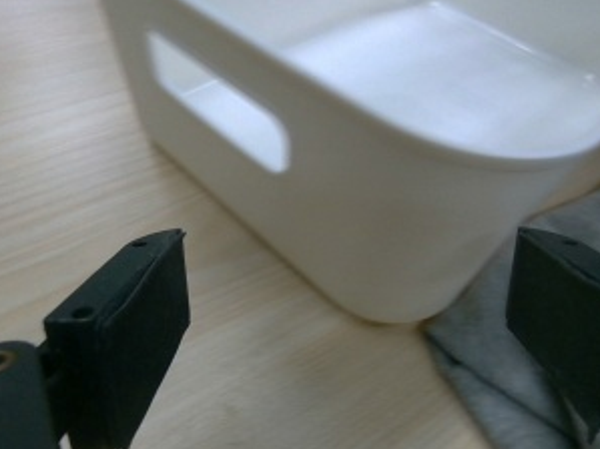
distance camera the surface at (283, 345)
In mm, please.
Roughly 158 millimetres.
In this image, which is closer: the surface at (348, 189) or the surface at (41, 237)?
The surface at (348, 189), by the look of it.
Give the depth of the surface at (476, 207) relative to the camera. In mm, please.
It's about 88 millimetres away.
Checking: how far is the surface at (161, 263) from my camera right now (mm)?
Approximately 84 millimetres.
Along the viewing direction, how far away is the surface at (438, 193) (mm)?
Depth: 101 millimetres.
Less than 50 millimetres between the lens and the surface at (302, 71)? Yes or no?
no
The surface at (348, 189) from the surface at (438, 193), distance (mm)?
About 25 millimetres apart.
